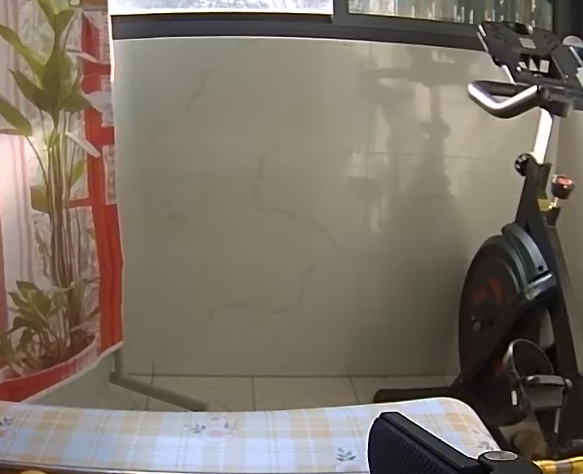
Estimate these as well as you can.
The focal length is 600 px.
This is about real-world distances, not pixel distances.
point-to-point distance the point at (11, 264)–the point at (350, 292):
3 feet
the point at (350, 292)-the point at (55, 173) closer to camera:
the point at (55, 173)
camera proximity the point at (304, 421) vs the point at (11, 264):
the point at (304, 421)
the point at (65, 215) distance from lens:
4 feet
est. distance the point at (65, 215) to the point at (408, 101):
3 feet
